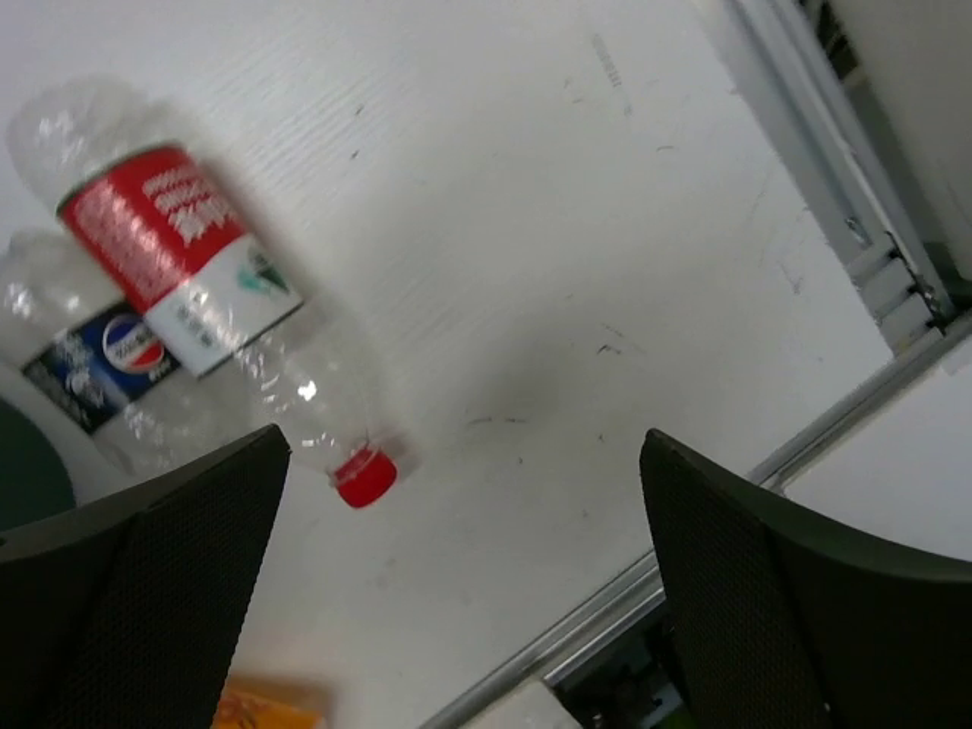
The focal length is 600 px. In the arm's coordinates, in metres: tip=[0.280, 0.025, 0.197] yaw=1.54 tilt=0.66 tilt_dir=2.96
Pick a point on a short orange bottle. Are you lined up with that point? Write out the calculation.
Short orange bottle: at (274, 706)
Spot straight below the gripper: (434, 324)
Error right in the image ≈ -0.100 m
Error up in the image ≈ -0.233 m
Image right, in the arm's axes = (cos(yaw), sin(yaw)) = (cos(1.54), sin(1.54)) = (0.031, 1.000)
Image up, in the arm's axes = (-sin(yaw), cos(yaw)) = (-1.000, 0.031)
Move = error right × image right + error up × image up = -0.100 × (0.031, 1.000) + (-0.233) × (-1.000, 0.031) = (0.230, -0.107) m
Goal = tip + move = (0.280, 0.025) + (0.230, -0.107) = (0.510, -0.082) m
Distance to move = √(0.230² + (-0.107)²) = 0.254 m
Lined up (within 0.02 m)? 0.254 ≥ 0.02, so no
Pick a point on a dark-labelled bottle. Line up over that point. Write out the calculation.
Dark-labelled bottle: at (107, 357)
Spot straight below the gripper: (434, 324)
Error right in the image ≈ -0.149 m
Error up in the image ≈ -0.007 m
Image right, in the arm's axes = (cos(yaw), sin(yaw)) = (cos(1.54), sin(1.54)) = (0.031, 1.000)
Image up, in the arm's axes = (-sin(yaw), cos(yaw)) = (-1.000, 0.031)
Move = error right × image right + error up × image up = -0.149 × (0.031, 1.000) + (-0.007) × (-1.000, 0.031) = (0.002, -0.149) m
Goal = tip + move = (0.280, 0.025) + (0.002, -0.149) = (0.282, -0.124) m
Distance to move = √(0.002² + (-0.149)²) = 0.149 m
Lined up to begin with (within 0.02 m)? 0.149 ≥ 0.02, so no
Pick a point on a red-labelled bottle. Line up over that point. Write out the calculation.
Red-labelled bottle: at (198, 274)
Spot straight below the gripper: (434, 324)
Error right in the image ≈ -0.103 m
Error up in the image ≈ 0.032 m
Image right, in the arm's axes = (cos(yaw), sin(yaw)) = (cos(1.54), sin(1.54)) = (0.031, 1.000)
Image up, in the arm's axes = (-sin(yaw), cos(yaw)) = (-1.000, 0.031)
Move = error right × image right + error up × image up = -0.103 × (0.031, 1.000) + 0.032 × (-1.000, 0.031) = (-0.035, -0.102) m
Goal = tip + move = (0.280, 0.025) + (-0.035, -0.102) = (0.245, -0.077) m
Distance to move = √((-0.035)² + (-0.102)²) = 0.108 m
Lined up to begin with (within 0.02 m)? 0.108 ≥ 0.02, so no
